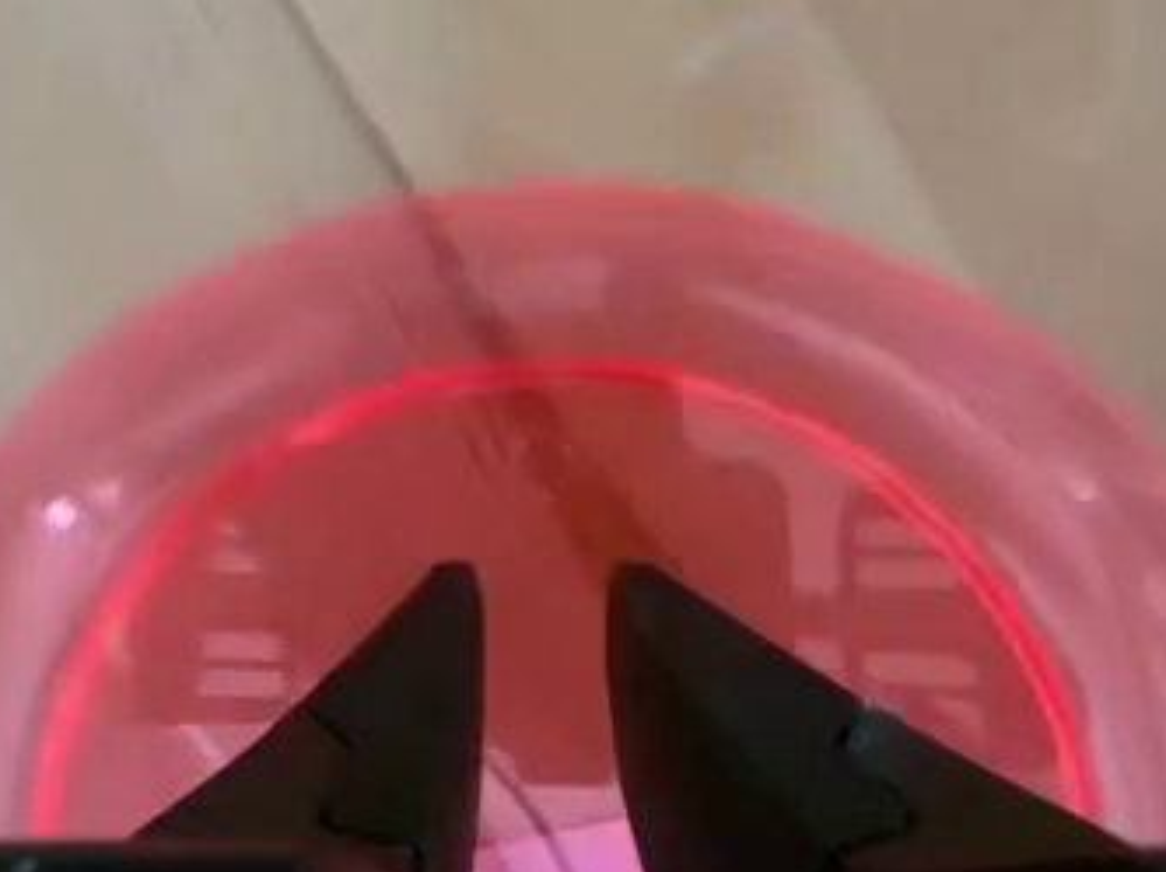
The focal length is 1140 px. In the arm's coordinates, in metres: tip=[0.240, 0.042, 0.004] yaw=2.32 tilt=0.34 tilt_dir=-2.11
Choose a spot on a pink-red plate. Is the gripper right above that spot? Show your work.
Pink-red plate: pixel (740, 478)
Spot straight below the gripper: (564, 557)
Error right in the image ≈ 0.021 m
Error up in the image ≈ 0.009 m
Image right, in the arm's axes = (cos(yaw), sin(yaw)) = (cos(2.32), sin(2.32)) = (-0.681, 0.732)
Image up, in the arm's axes = (-sin(yaw), cos(yaw)) = (-0.732, -0.681)
Move = error right × image right + error up × image up = 0.021 × (-0.681, 0.732) + 0.009 × (-0.732, -0.681) = (-0.021, 0.009) m
Goal = tip + move = (0.240, 0.042) + (-0.021, 0.009) = (0.219, 0.051) m
Length of the move = √((-0.021)² + 0.009²) = 0.023 m
Lined up (within 0.02 m)? 0.023 ≥ 0.02, so no
